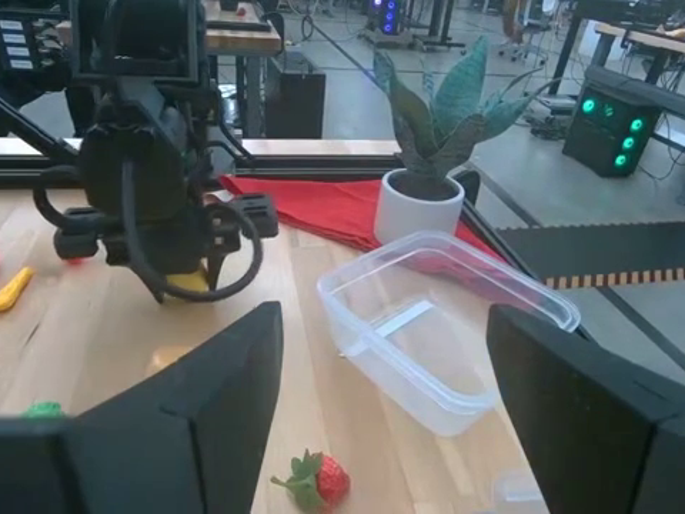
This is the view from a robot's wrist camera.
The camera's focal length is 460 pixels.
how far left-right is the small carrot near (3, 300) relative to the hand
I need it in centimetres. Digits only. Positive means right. -31.6
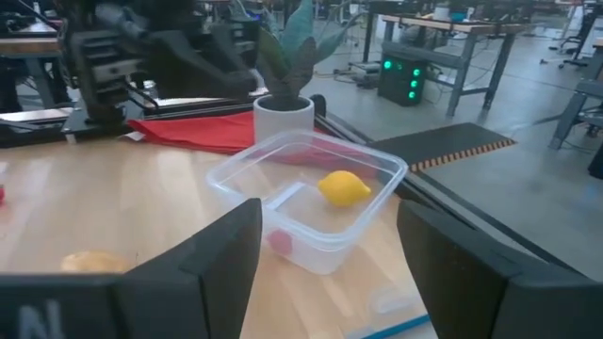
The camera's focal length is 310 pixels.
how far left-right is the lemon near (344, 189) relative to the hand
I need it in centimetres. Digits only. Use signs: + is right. 4.0
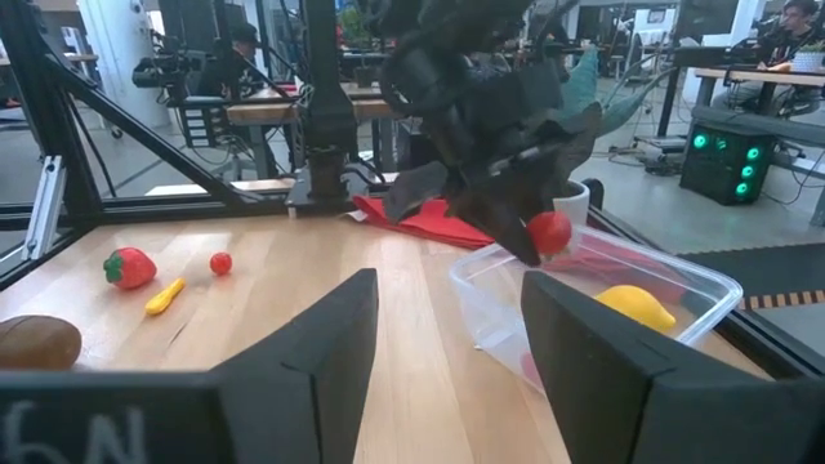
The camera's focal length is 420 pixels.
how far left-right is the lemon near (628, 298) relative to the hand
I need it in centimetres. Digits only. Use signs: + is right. 17.1
